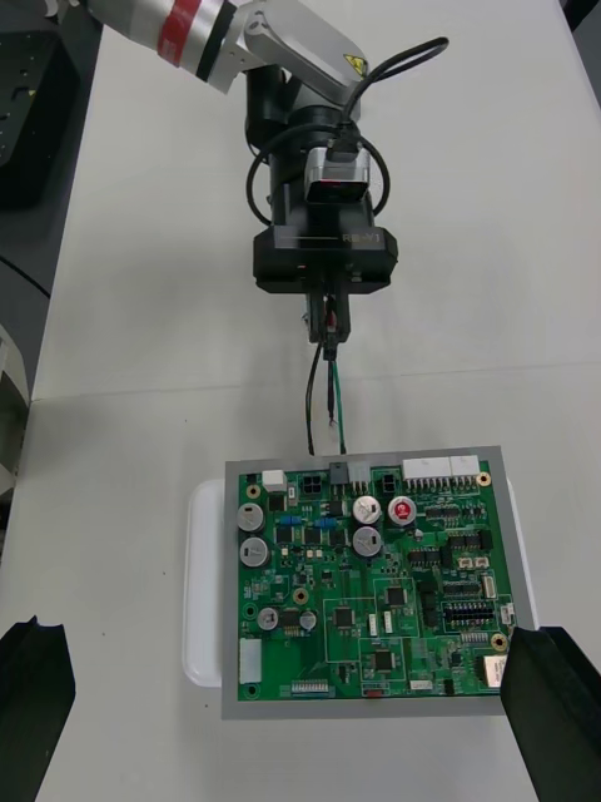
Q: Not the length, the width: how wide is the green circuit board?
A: Close to 0.170 m.
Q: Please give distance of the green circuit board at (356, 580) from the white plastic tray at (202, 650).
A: My estimate is 0.124 m.
